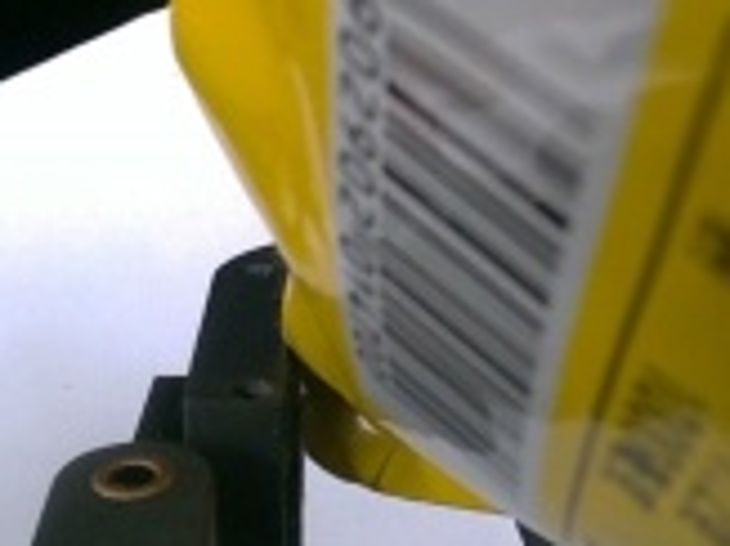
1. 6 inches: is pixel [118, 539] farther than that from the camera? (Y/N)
N
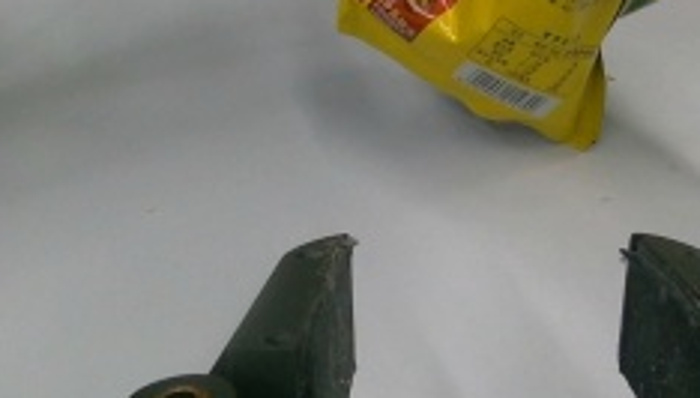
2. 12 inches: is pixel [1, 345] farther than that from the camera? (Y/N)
N
